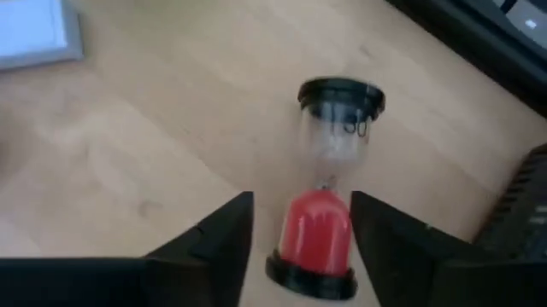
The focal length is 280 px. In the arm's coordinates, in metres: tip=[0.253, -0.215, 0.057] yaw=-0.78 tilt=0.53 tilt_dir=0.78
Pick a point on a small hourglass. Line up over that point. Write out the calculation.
Small hourglass: at (329, 205)
Going straight down, the gripper lands at: (295, 202)
Error right in the picture ≈ 0.018 m
Error up in the picture ≈ -0.001 m
Picture right, in the arm's axes = (cos(yaw), sin(yaw)) = (cos(-0.78), sin(-0.78)) = (0.711, -0.703)
Picture up, in the arm's axes = (-sin(yaw), cos(yaw)) = (0.703, 0.711)
Move = error right · picture right + error up · picture up = 0.018 · (0.711, -0.703) + (-0.001) · (0.703, 0.711) = (0.012, -0.013) m
New position = tip + move = (0.253, -0.215) + (0.012, -0.013) = (0.265, -0.228) m
Distance to move = √(0.012² + (-0.013)²) = 0.018 m
Lined up to begin with (within 0.02 m)? 0.018 < 0.02, so yes
